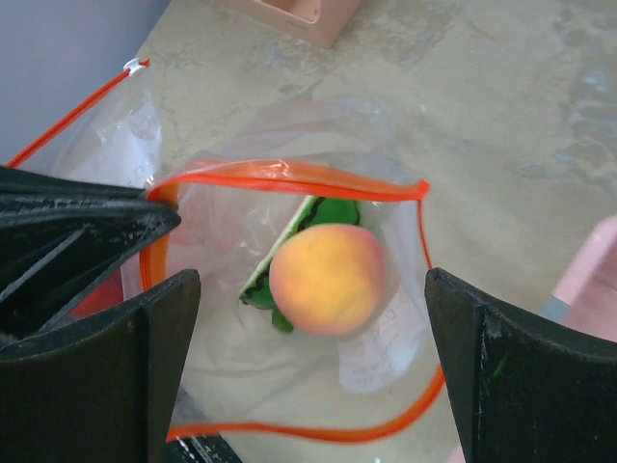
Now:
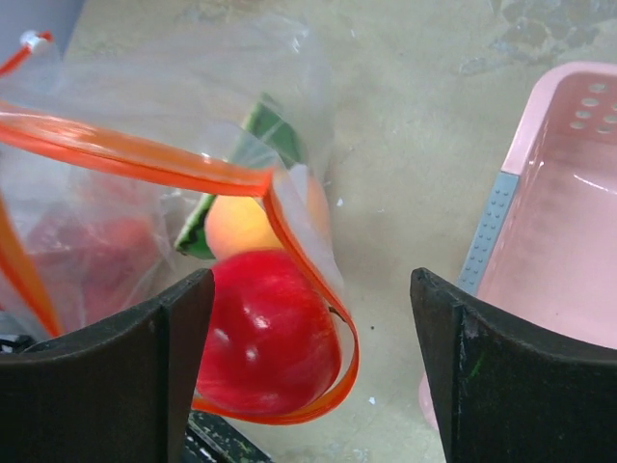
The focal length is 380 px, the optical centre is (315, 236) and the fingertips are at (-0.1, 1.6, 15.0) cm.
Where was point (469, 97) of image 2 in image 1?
[524, 199]
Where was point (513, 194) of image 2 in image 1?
[560, 320]
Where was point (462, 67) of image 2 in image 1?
[522, 168]
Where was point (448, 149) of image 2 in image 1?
[495, 241]
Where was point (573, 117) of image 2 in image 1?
out of view
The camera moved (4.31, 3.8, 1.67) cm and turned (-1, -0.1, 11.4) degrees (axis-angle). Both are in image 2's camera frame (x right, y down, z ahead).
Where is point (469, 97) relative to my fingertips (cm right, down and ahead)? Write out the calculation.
Match in image 1: (524, 199)
Lens distortion: small
Without the rotation = (524, 199) rotated by (1, 0.1, -11.4) degrees = (513, 151)
Shift in y = 151 - 97 = 54 px
Pixels from centre = 151 - 236 = -85 px
Depth = (focal length * move down - pixels from centre * move ahead) / shift = (380 * 3.8 - (-85) * 1.67) / 54 = (1444 - (-141.95)) / 54 = 1585.95 / 54 = 29.4 cm
Right of the camera ≈ 12.1 cm
Down from the camera ≈ -10.8 cm
Offset = (right, down, depth) - fingertips = (12.1, -10.8, 29.4) - (-0.1, 1.6, 15.0) = (12.2, -12.4, 14.4) cm
Between the fingers? no
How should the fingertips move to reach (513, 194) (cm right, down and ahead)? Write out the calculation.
Match in image 1: (560, 320)
Lens distortion: small
Without the rotation = (560, 320) rotated by (1, 0.1, -11.4) degrees = (571, 263)
Shift in y = 263 - 194 = 69 px
Pixels from centre = 263 - 236 = 27 px
Depth = (focal length * move down - pixels from centre * move ahead) / shift = (380 * 3.8 - 27 * 1.67) / 69 = (1444 - 45.09) / 69 = 1398.91 / 69 = 20.3 cm
Right of the camera ≈ 10.7 cm
Down from the camera ≈ -2.3 cm
Offset = (right, down, depth) - fingertips = (10.7, -2.3, 20.3) - (-0.1, 1.6, 15.0) = (10.8, -3.9, 5.3) cm
Between the fingers? no
